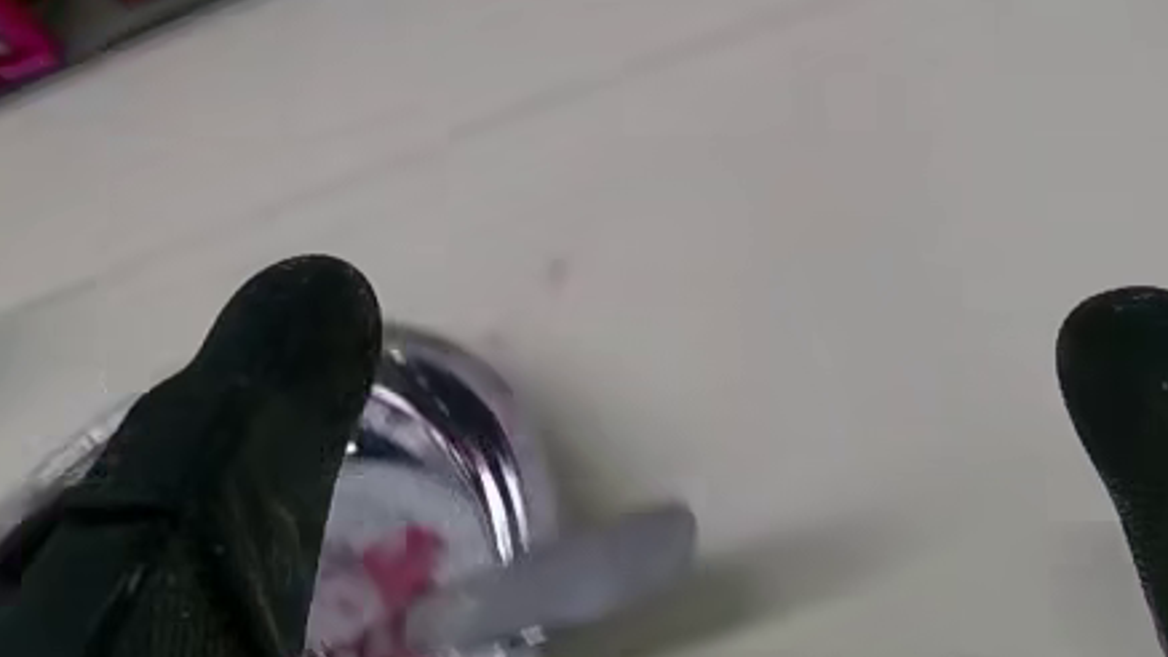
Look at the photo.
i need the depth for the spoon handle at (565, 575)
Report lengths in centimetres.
15.8 cm
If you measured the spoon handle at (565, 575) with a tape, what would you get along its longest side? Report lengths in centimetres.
4.5 cm
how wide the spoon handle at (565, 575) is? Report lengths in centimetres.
1.3 cm
